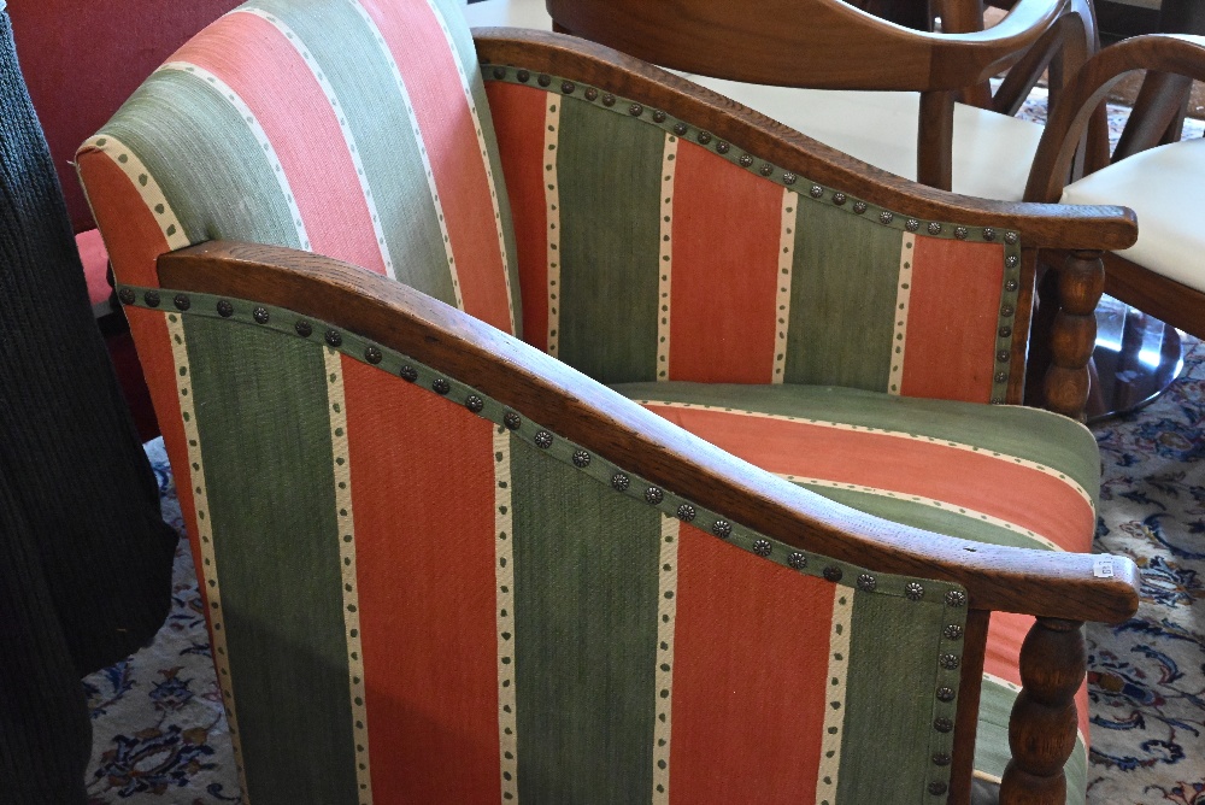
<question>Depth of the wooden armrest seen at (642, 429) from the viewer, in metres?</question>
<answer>1.25 metres</answer>
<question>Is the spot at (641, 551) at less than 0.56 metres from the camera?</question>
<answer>No</answer>
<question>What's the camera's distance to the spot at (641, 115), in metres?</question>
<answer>1.63 metres</answer>
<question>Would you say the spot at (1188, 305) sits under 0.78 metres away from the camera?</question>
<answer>No</answer>
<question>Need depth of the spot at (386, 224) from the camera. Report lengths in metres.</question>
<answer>1.46 metres</answer>
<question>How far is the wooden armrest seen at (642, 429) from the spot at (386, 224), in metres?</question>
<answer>0.32 metres</answer>
